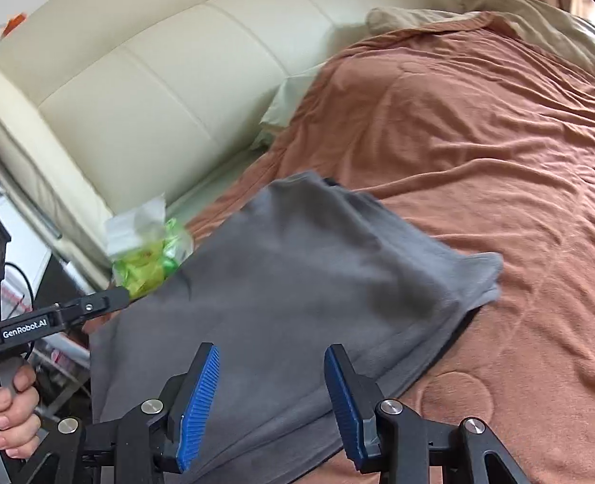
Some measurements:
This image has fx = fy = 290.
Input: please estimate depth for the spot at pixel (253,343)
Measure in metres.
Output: 0.202
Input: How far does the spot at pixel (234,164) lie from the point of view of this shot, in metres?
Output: 0.606
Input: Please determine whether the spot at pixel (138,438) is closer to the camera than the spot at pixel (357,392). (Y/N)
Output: Y
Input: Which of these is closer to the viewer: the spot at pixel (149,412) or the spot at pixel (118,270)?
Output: spot at pixel (149,412)
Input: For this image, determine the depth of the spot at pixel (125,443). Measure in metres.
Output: 0.052
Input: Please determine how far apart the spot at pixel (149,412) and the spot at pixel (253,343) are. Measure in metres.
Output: 0.139
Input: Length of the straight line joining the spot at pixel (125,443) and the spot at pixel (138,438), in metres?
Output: 0.004
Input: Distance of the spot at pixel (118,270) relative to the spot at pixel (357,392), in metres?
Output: 0.396
